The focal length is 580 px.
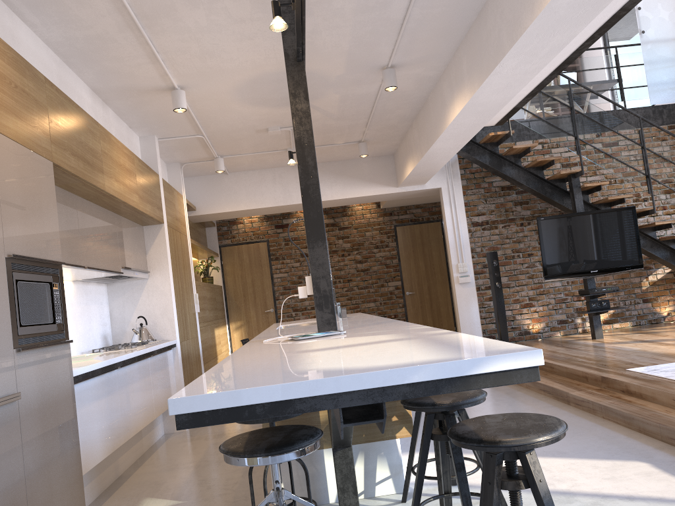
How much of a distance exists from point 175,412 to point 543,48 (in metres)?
3.24

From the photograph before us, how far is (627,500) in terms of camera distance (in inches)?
104

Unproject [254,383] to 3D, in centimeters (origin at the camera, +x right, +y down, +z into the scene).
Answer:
(-19, 27, 131)

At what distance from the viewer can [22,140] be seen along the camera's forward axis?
111 inches

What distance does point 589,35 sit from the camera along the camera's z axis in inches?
181

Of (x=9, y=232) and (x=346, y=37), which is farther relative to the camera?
(x=346, y=37)

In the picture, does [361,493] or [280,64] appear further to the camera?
[280,64]

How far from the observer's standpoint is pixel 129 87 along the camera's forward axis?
447 cm

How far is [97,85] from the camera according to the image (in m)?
4.36

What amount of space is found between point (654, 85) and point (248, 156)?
5616 mm

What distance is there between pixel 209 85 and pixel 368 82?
4.39 ft

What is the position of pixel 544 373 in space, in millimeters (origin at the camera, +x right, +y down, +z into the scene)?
(2008, 1078, 5661)

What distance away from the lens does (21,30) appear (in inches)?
131

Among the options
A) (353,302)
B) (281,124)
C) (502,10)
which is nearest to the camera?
(502,10)

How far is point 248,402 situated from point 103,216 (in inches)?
145

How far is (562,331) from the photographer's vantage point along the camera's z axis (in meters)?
7.75

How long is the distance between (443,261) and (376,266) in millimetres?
1100

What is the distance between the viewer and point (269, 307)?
9.29 m

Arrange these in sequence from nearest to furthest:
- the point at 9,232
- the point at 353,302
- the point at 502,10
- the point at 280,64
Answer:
the point at 9,232 → the point at 502,10 → the point at 280,64 → the point at 353,302

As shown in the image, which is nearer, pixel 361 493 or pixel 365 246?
pixel 361 493

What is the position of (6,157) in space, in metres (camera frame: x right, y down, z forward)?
(-1.50, -0.47, 2.64)

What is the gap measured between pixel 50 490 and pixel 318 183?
6.29 ft

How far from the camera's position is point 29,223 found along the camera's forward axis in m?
2.80
